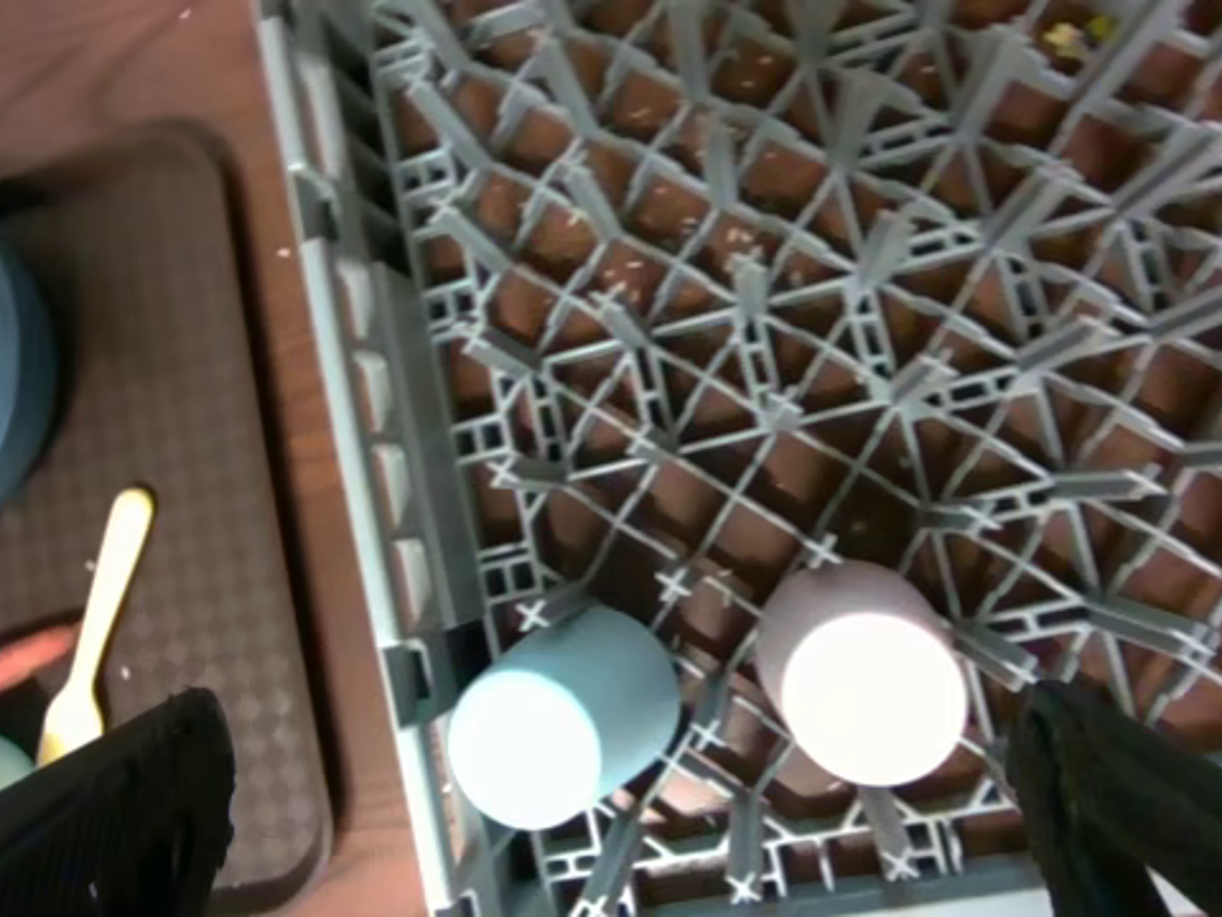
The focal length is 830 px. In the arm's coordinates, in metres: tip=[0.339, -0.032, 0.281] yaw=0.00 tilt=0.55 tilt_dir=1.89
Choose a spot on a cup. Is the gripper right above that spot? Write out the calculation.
Cup: pixel (566, 717)
Where the gripper would land: (726, 590)
Error right in the image ≈ -0.049 m
Error up in the image ≈ -0.038 m
Image right, in the arm's axes = (cos(yaw), sin(yaw)) = (cos(0.00), sin(0.00)) = (1.000, 0.000)
Image up, in the arm's axes = (-sin(yaw), cos(yaw)) = (0.000, 1.000)
Move = error right * image right + error up * image up = -0.049 * (1.000, 0.000) + (-0.038) * (0.000, 1.000) = (-0.049, -0.038) m
Target = tip + move = (0.339, -0.032) + (-0.049, -0.038) = (0.290, -0.070) m
Length of the move = sqrt((-0.049)^2 + (-0.038)^2) = 0.062 m
Lined up (within 0.02 m)? 0.062 >= 0.02, so no
